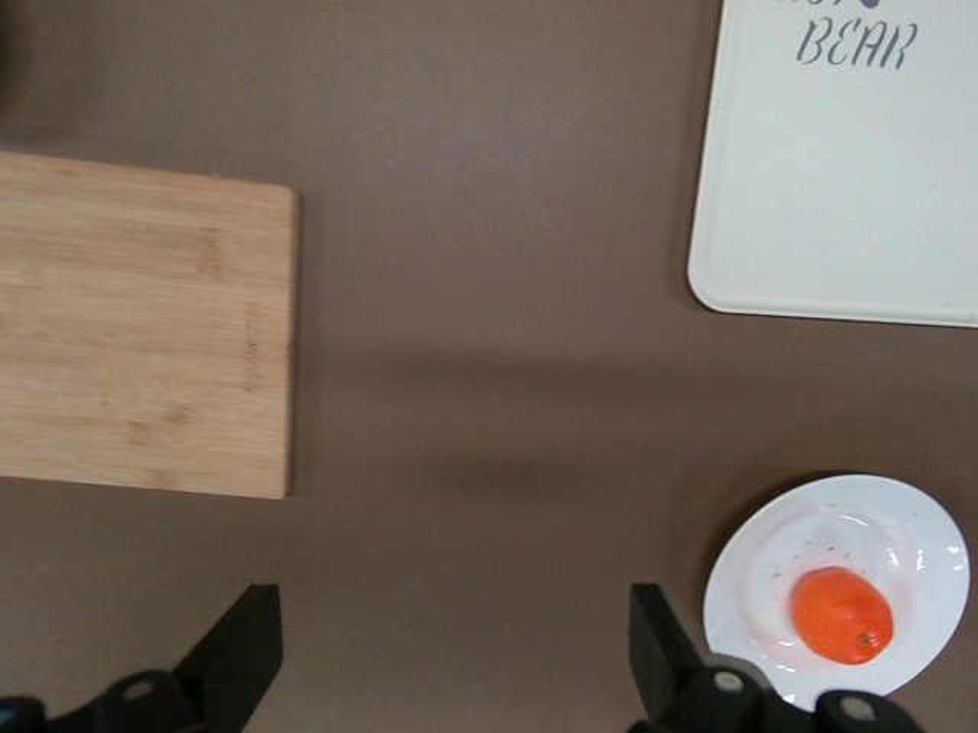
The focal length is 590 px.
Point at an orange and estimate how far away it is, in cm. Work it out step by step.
Location: (841, 616)
Opposite edges: (808, 647), (869, 585)
Size in the image = sqrt((869 - 808)^2 + (647 - 585)^2) = 87 px
Actual size ≈ 7.1 cm
Distance from the camera = focal length * actual size / size in the image = 590 * 7.1 / 87 = 48.1 cm
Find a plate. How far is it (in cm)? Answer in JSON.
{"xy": [894, 527], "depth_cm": 49.3}
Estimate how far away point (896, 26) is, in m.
0.42
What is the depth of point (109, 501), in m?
0.47
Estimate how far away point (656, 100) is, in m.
0.42
